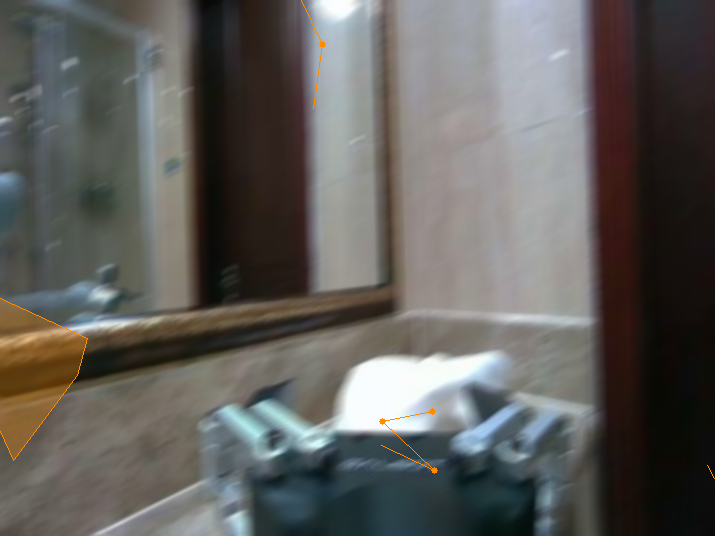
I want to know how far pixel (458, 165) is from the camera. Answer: 0.84 metres or so.
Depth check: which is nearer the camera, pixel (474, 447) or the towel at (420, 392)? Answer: pixel (474, 447)
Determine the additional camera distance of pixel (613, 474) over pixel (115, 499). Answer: 0.21 metres, approximately.
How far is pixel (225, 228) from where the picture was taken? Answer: 1.59 metres or so.
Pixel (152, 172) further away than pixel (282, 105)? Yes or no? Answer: Yes.
